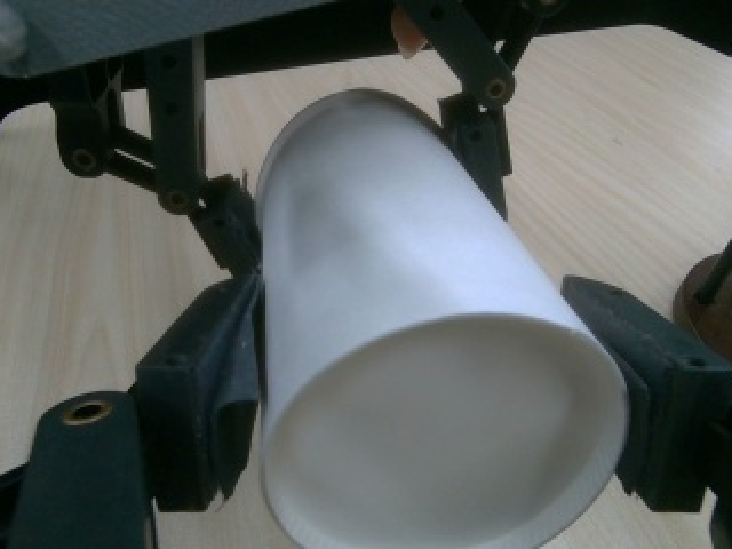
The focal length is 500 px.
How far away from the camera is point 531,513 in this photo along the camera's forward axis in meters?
0.083

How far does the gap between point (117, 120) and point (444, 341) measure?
0.307ft

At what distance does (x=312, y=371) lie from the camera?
0.215 ft

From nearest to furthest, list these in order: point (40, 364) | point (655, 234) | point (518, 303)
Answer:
1. point (518, 303)
2. point (40, 364)
3. point (655, 234)

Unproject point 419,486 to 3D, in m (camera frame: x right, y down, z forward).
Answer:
(0.009, 0.033, 0.078)

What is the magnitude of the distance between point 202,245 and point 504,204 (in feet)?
0.544

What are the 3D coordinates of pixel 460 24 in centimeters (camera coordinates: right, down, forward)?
(2.0, -5.4, 10.6)

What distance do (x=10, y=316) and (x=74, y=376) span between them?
0.052 m

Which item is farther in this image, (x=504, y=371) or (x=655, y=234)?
(x=655, y=234)

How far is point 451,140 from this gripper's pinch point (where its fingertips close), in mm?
46

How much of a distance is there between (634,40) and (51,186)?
50.3cm

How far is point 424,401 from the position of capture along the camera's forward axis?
0.072 meters

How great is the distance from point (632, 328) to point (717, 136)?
13.69 inches

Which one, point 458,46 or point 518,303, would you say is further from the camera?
point 458,46

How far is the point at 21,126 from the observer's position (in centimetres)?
34.4

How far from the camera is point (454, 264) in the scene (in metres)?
0.071

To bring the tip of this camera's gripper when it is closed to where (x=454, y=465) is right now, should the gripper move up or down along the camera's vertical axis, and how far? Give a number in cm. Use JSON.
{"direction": "down", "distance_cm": 2.3}

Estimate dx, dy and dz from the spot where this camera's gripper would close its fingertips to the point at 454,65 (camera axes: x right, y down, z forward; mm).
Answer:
(11, -54, 0)

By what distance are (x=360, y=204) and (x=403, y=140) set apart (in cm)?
2.8

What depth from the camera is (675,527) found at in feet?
0.515

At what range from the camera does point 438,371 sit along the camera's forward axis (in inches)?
2.72

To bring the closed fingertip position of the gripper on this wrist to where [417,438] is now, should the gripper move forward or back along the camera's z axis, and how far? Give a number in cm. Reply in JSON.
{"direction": "back", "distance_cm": 3.8}

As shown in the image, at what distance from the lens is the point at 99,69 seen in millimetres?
104

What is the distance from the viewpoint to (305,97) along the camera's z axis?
36.6 cm

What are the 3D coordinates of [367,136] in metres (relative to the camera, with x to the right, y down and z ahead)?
(0.000, -0.031, 0.111)

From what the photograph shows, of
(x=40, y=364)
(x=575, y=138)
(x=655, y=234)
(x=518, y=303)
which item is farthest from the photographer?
(x=575, y=138)
